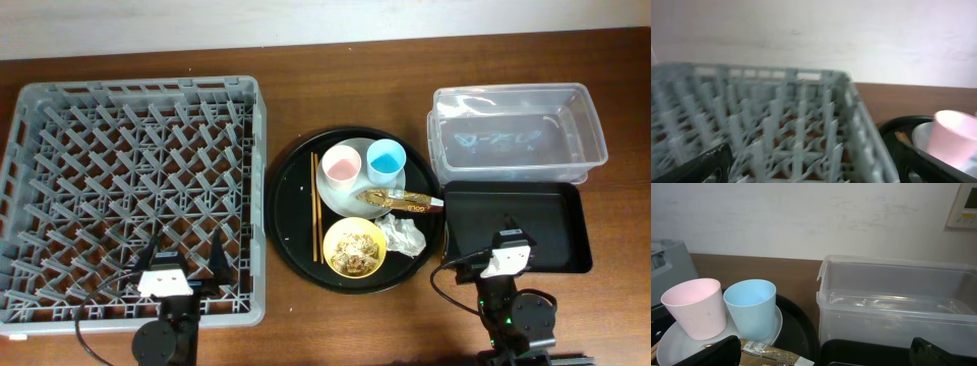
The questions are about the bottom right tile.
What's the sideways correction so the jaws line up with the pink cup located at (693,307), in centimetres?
About 18.3 centimetres left, I think.
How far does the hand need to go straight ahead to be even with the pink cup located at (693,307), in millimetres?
About 134 millimetres.
